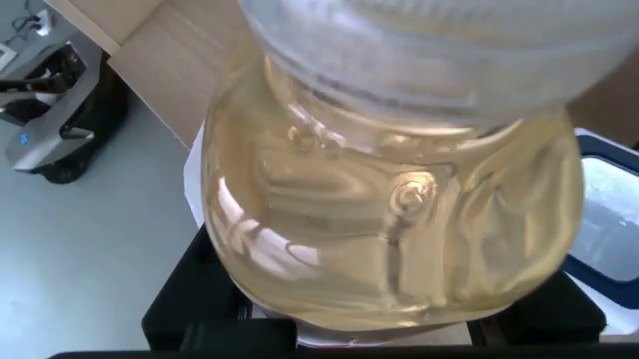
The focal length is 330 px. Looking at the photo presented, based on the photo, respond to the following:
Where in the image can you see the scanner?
(609, 204)

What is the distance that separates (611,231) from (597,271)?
1.04 inches

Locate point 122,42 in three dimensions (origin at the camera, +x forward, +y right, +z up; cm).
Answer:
(50.8, -31.0, 21.6)

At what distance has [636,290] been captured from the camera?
7.38 inches

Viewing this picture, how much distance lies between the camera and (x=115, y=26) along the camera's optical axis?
19.20 inches

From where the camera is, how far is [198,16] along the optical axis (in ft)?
1.652

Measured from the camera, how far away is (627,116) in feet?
0.920

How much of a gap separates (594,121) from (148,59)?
22.08 inches

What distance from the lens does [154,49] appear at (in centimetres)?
50.0

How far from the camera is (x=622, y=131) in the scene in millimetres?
276

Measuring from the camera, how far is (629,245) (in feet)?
0.637

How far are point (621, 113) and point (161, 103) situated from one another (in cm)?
51.0

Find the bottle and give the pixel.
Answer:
[400,230]

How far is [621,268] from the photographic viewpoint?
0.193 m

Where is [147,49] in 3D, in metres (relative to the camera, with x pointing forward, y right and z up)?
(0.505, -0.269, 0.204)
